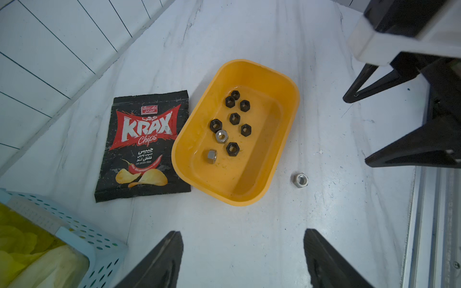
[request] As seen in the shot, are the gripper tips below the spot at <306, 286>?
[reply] No.
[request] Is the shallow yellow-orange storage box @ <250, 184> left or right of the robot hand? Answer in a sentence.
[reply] For alignment with the shallow yellow-orange storage box @ <250, 184>, the direction of travel is right.
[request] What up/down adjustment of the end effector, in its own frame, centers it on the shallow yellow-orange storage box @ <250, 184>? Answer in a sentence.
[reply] The TCP, moving up or down in the gripper's frame to center on the shallow yellow-orange storage box @ <250, 184>, needs to go 0.109 metres down.
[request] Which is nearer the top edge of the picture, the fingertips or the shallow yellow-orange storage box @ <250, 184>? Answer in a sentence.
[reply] The shallow yellow-orange storage box @ <250, 184> is nearer the top of the picture than the fingertips.
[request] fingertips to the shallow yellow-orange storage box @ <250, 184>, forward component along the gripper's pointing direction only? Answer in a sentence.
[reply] Along the tool axis, the shallow yellow-orange storage box @ <250, 184> sits beyond the tool tip by 0.173 metres.
